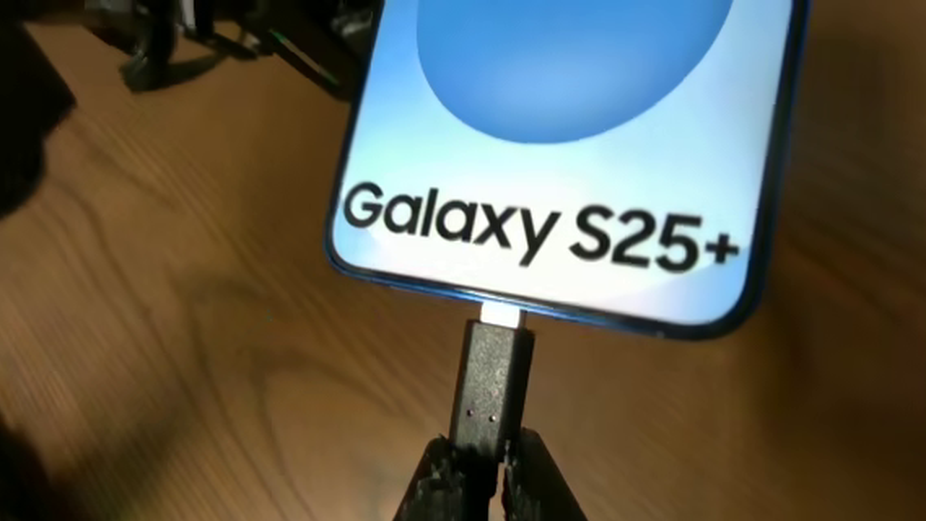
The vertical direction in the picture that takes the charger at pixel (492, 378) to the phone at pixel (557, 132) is up.
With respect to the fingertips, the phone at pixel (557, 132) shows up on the right side of the frame.
